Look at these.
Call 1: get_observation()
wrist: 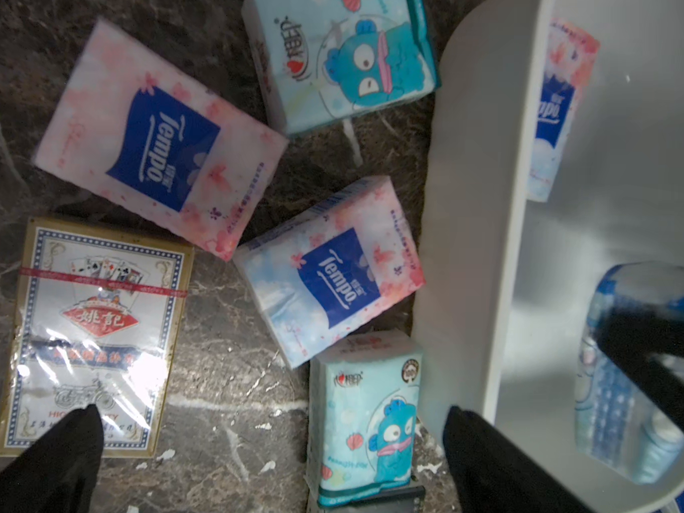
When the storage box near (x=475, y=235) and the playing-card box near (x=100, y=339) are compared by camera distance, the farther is the storage box.
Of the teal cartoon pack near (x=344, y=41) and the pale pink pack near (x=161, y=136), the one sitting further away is the teal cartoon pack.
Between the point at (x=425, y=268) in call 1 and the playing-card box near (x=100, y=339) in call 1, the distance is 150 millimeters.
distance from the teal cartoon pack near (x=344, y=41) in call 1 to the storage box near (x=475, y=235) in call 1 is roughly 87 millimeters
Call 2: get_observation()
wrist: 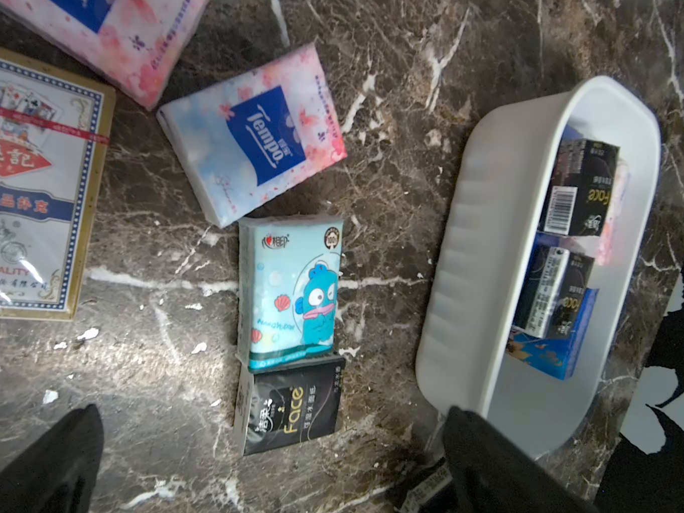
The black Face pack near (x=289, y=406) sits 193 millimeters from the camera.
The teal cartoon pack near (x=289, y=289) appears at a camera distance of 166 millimeters.
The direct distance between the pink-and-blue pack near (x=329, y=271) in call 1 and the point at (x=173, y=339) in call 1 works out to 70 millimeters.
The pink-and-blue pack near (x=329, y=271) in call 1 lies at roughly 144 millimeters from the camera.
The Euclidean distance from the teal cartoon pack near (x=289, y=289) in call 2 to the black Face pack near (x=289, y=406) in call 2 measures 70 millimeters.
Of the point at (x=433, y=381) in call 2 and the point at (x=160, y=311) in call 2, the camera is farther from the point at (x=433, y=381) in call 2.
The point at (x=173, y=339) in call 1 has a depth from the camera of 130 millimeters.
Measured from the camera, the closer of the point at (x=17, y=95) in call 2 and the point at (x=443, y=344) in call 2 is the point at (x=17, y=95) in call 2.
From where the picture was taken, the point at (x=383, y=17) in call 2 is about 200 millimeters away.
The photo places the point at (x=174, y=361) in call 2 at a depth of 168 millimeters.
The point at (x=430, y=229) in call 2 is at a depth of 267 millimeters.
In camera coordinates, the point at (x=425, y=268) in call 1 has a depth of 181 millimeters.
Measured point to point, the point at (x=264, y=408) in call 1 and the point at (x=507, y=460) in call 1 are 122 millimeters apart.
